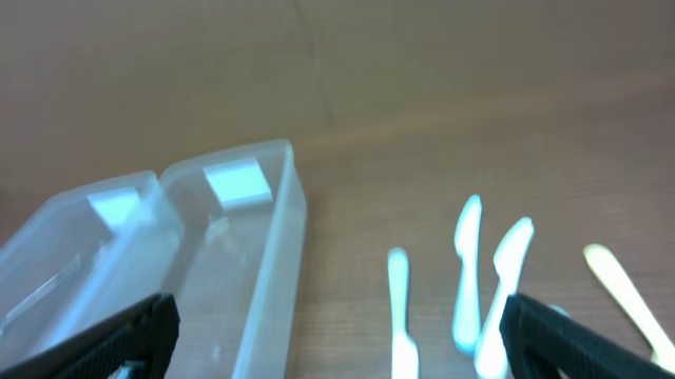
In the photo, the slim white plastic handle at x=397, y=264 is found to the right of the gripper.
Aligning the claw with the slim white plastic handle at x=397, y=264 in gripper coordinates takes 6.6 centimetres right and 15.8 centimetres down.
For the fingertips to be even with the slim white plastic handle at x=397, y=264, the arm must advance 23.1 centimetres.
